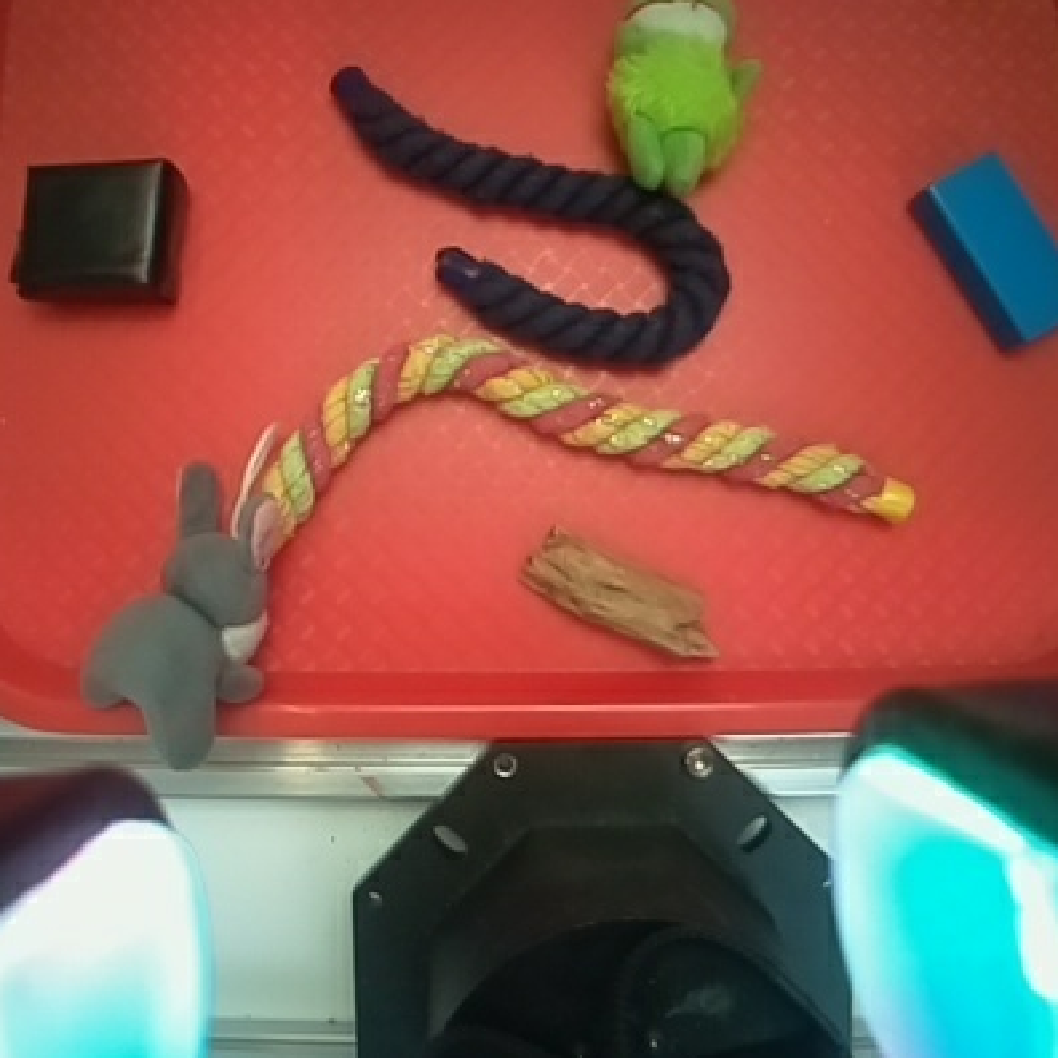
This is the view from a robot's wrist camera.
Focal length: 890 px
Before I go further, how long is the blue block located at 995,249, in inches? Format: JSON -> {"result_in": 2.4}
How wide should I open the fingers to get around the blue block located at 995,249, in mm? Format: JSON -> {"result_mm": 33}
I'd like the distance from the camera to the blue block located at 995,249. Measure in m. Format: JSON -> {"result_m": 0.280}
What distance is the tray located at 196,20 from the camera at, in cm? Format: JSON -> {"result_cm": 28.7}
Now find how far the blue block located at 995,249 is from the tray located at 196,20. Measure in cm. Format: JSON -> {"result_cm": 27.6}
